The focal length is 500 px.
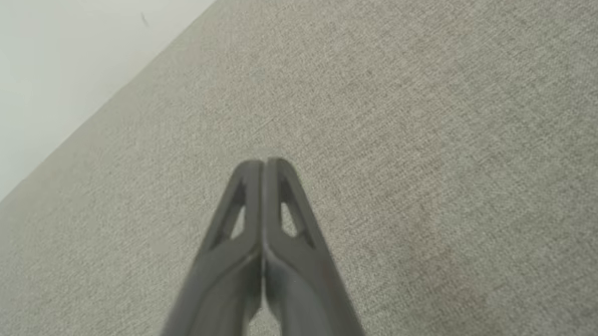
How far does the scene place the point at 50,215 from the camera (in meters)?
0.38

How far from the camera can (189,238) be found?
0.810ft

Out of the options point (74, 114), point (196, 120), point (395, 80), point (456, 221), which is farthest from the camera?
point (74, 114)

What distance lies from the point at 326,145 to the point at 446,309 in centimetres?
9.3

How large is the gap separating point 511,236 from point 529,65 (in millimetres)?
69

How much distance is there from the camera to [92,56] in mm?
628

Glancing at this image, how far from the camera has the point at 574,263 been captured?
0.14m

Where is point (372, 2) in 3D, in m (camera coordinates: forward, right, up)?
(0.266, 0.040, 0.090)

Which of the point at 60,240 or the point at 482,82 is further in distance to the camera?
the point at 60,240

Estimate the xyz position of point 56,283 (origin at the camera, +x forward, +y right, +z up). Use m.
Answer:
(0.305, -0.153, -0.073)

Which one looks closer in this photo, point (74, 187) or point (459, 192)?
point (459, 192)

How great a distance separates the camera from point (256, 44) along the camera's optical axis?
12.71 inches

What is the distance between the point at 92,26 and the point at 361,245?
545 millimetres

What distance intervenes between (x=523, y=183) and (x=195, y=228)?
0.15 m

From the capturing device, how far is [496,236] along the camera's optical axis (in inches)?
6.37

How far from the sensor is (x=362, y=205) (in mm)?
198

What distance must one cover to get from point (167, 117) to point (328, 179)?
17.2 centimetres

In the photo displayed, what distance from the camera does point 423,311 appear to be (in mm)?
163

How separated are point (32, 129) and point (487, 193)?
66.0cm

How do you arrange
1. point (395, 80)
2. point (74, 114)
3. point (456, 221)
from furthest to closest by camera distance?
1. point (74, 114)
2. point (395, 80)
3. point (456, 221)

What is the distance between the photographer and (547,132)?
6.66 inches

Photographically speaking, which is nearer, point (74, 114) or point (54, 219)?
point (54, 219)

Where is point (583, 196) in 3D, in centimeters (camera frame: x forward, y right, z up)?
(15.2, 8.7, -0.9)
